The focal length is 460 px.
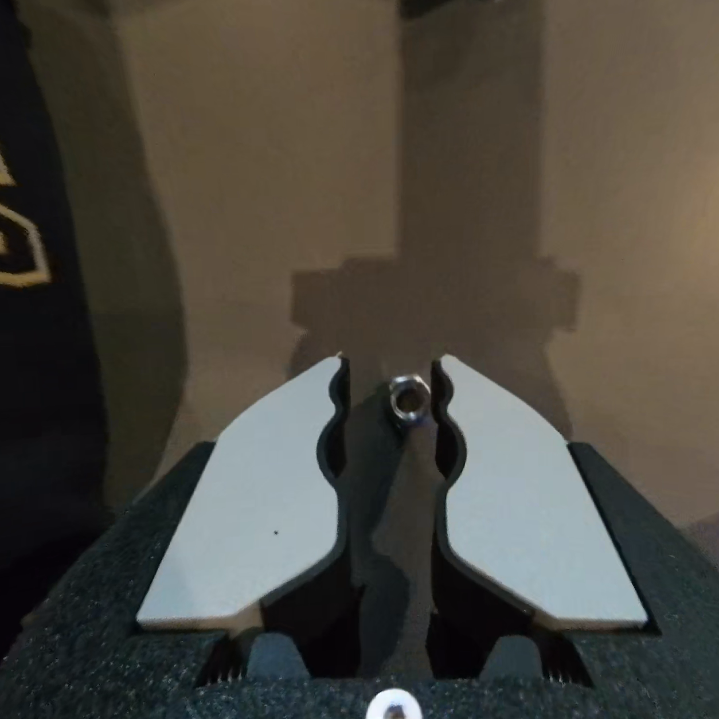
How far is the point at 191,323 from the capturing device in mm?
175

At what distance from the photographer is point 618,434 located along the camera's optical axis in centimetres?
15.4

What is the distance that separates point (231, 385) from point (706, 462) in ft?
0.559

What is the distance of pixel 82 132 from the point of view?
0.603 feet

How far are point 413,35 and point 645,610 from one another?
0.612ft

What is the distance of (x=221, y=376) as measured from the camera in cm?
17.2

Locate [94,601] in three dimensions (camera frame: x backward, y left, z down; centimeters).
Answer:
(-6.4, 3.6, 3.4)

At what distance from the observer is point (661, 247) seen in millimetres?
156

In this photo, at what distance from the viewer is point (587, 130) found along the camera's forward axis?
162 millimetres

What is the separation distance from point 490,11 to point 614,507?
0.173m

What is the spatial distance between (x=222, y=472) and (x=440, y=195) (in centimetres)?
12.5

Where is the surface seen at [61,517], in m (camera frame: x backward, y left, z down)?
(-0.141, 0.088, 0.048)

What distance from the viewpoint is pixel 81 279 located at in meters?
0.172

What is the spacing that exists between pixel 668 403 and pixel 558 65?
0.123 metres

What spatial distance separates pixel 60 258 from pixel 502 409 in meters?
0.148

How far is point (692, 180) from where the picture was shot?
0.514ft

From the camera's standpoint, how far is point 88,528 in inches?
6.18

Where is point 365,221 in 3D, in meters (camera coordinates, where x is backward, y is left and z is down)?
(-0.170, -0.003, -0.048)
